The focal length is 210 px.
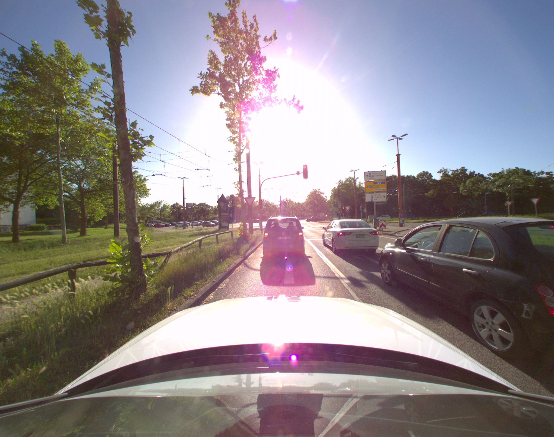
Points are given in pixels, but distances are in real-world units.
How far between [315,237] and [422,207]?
61.5 meters

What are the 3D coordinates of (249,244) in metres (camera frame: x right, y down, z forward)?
(-1.64, 1.44, 11.01)

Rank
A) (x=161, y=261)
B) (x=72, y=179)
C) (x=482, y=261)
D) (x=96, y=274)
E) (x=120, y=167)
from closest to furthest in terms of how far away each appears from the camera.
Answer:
(x=482, y=261) → (x=120, y=167) → (x=161, y=261) → (x=96, y=274) → (x=72, y=179)

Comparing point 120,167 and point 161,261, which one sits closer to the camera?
point 120,167

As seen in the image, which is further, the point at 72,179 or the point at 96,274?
the point at 72,179

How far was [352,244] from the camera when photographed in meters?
8.10

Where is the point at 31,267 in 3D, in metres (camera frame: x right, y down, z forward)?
(-8.01, 1.61, 6.67)

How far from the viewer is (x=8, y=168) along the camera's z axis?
22277 millimetres

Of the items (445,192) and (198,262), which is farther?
(445,192)

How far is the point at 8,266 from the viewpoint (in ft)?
24.1

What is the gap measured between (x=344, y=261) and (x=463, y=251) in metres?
4.65

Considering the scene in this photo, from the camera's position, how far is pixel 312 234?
63.8ft

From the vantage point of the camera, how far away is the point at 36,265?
23.2ft

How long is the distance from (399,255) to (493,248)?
1.78 meters

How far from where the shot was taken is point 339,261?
744 cm

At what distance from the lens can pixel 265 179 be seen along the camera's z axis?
58.9 feet

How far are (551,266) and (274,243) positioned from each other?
6.72 m

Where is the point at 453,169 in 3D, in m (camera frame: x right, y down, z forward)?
(52.43, -14.22, 62.96)

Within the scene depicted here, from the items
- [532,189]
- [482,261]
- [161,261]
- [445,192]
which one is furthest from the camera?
[445,192]

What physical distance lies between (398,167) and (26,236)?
51316mm

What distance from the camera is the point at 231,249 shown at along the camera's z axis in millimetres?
8806

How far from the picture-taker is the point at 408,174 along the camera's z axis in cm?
6458

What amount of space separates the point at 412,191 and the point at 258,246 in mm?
62343
